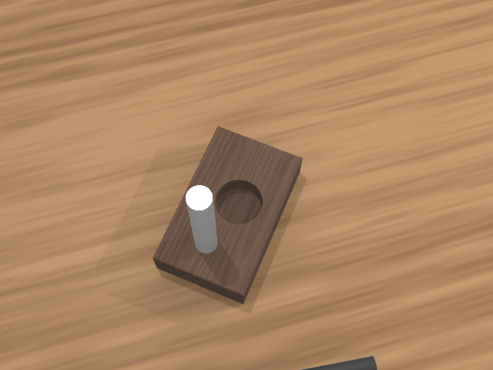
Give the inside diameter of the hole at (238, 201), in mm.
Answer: approximately 21 millimeters
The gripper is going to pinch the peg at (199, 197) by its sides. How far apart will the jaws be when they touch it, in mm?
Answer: approximately 9 millimeters
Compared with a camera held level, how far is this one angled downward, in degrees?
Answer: approximately 67°
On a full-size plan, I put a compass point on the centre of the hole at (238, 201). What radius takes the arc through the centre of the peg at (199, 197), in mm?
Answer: approximately 23 millimeters
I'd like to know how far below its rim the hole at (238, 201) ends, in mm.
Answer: approximately 10 millimeters
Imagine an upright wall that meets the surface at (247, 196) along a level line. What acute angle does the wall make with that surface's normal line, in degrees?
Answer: approximately 1°
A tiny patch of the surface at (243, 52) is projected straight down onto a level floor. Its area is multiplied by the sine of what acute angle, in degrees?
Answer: approximately 90°
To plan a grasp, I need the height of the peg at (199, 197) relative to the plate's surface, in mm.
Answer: approximately 51 millimeters
